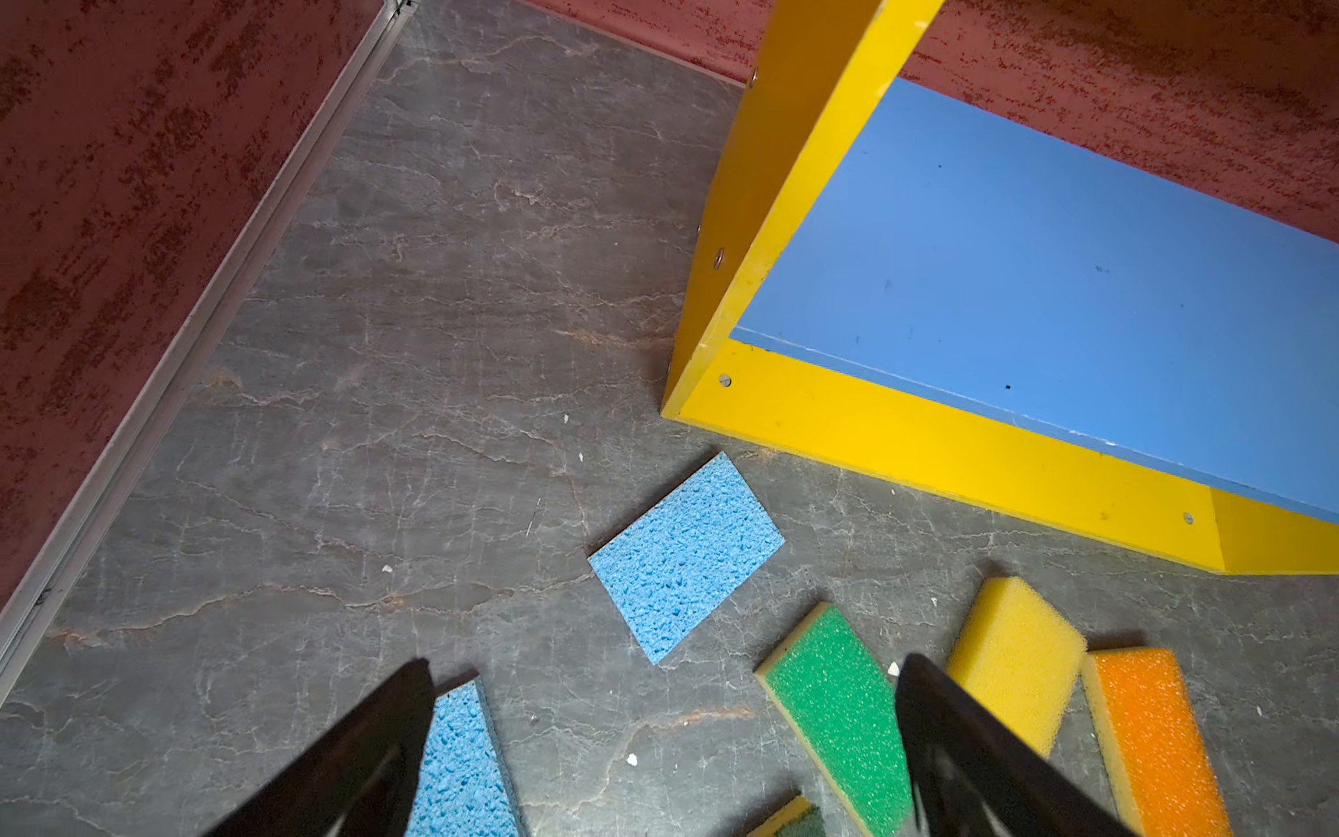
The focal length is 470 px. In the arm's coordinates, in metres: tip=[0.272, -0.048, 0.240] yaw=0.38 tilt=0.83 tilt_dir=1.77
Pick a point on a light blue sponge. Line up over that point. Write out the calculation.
Light blue sponge: at (683, 556)
Where the gripper would land: (597, 621)
Error right in the image ~ 0.055 m
Error up in the image ~ 0.038 m
Image right, in the arm's axes = (cos(yaw), sin(yaw)) = (cos(0.38), sin(0.38)) = (0.929, 0.371)
Image up, in the arm's axes = (-sin(yaw), cos(yaw)) = (-0.371, 0.929)
Move = error right * image right + error up * image up = 0.055 * (0.929, 0.371) + 0.038 * (-0.371, 0.929) = (0.037, 0.056) m
Goal = tip + move = (0.272, -0.048) + (0.037, 0.056) = (0.309, 0.008) m
Length of the move = sqrt(0.037**2 + 0.056**2) = 0.067 m
Lined up before the move (within 0.02 m)? 0.067 >= 0.02, so no
